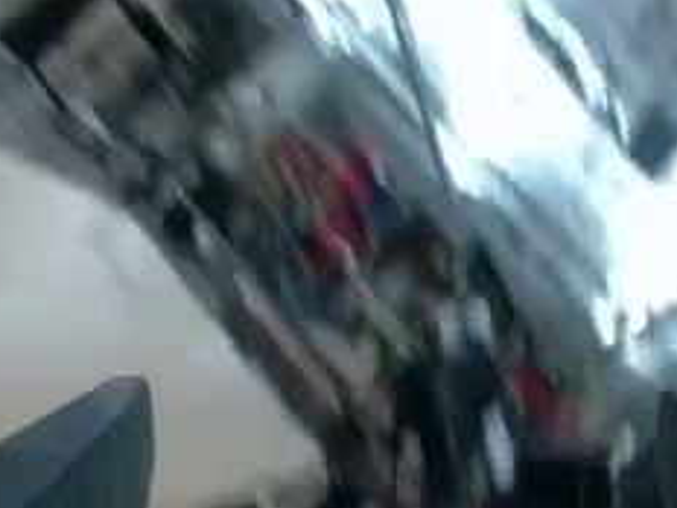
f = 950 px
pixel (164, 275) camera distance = 0.551 m
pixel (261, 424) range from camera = 0.482 m
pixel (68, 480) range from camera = 0.079 m
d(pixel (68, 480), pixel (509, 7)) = 4.549 m
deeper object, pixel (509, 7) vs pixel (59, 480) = Pixel (509, 7)
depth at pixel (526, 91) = 4.400 m
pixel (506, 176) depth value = 4.401 m
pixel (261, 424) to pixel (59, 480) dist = 0.410 m
